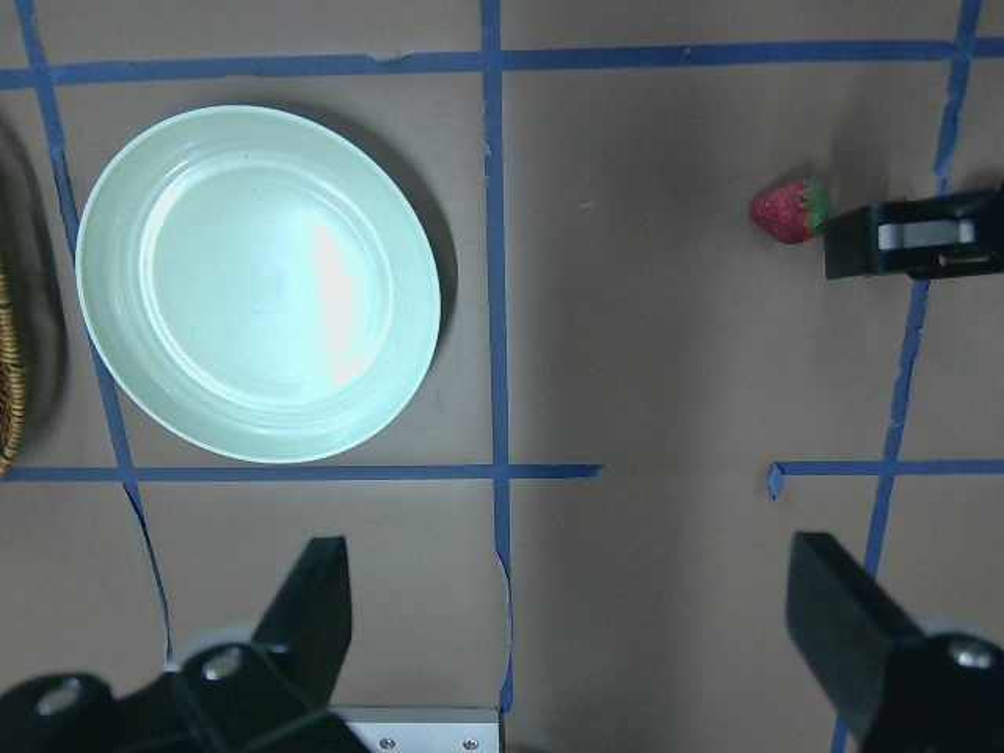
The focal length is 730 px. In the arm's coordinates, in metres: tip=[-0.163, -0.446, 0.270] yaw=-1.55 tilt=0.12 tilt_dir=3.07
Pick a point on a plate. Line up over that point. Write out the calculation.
Plate: pixel (259, 283)
Where the gripper would land: (549, 286)
Offset right in the picture ≈ -0.164 m
Offset up in the picture ≈ 0.005 m
Picture right, in the arm's axes = (cos(yaw), sin(yaw)) = (cos(-1.55), sin(-1.55)) = (0.021, -1.000)
Picture up, in the arm's axes = (-sin(yaw), cos(yaw)) = (1.000, 0.021)
Move = offset right * picture right + offset up * picture up = -0.164 * (0.021, -1.000) + 0.005 * (1.000, 0.021) = (0.002, 0.164) m
Target = tip + move = (-0.163, -0.446) + (0.002, 0.164) = (-0.161, -0.282) m
Length of the move = sqrt(0.002^2 + 0.164^2) = 0.164 m
Lined up before the move (within 0.02 m)? 0.164 >= 0.02, so no
